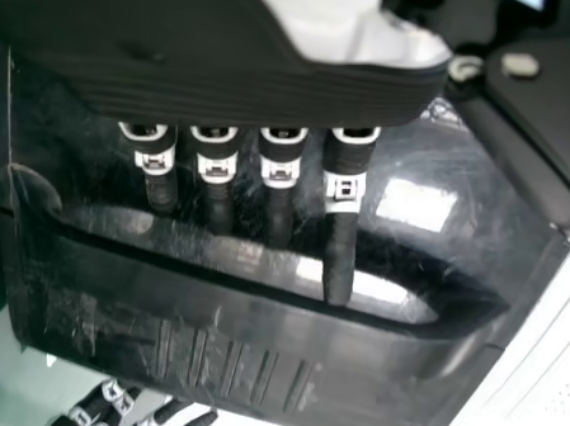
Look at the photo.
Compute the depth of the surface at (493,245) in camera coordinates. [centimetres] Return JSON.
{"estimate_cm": 17.4}
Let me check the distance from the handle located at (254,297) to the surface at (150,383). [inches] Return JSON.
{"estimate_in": 3.5}
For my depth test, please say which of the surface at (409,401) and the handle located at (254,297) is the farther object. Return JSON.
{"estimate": "surface at (409,401)"}
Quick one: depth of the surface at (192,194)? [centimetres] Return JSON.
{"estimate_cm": 18.1}
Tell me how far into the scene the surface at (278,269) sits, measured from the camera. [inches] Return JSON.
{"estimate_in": 7.4}
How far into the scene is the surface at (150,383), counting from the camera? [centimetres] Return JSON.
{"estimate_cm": 23.6}
